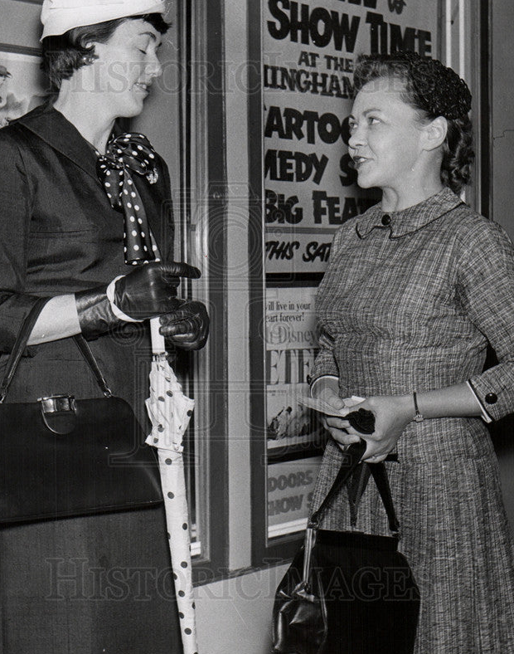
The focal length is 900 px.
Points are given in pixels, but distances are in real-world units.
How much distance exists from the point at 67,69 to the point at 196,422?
38.5 inches

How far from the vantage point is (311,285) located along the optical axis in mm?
2618

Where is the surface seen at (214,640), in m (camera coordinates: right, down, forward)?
(-0.12, 0.85, 2.45)

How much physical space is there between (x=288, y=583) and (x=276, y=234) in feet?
3.40

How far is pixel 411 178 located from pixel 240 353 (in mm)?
721

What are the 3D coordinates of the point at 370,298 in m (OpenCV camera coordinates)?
(0.25, -0.06, 2.03)

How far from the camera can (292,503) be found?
2660 mm

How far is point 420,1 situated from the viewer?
2749 mm

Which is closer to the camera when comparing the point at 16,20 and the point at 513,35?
the point at 16,20

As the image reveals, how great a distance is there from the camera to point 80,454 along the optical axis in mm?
1867

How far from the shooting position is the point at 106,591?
2.00 meters

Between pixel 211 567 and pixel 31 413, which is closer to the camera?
pixel 31 413

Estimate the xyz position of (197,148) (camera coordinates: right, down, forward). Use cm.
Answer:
(-16, -47, 240)

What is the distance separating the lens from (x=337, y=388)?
2.14 meters

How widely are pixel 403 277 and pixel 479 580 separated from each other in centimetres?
69

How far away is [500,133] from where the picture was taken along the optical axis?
2.76 meters

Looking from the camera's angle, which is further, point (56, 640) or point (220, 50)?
point (220, 50)

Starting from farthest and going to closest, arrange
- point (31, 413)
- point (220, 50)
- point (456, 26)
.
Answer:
point (456, 26), point (220, 50), point (31, 413)

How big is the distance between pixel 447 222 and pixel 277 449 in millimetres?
927

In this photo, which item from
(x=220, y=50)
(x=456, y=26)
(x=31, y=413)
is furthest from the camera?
(x=456, y=26)

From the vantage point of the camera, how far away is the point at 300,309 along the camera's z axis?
2.58 m

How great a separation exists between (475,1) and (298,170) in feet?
2.63

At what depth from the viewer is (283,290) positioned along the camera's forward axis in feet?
8.42
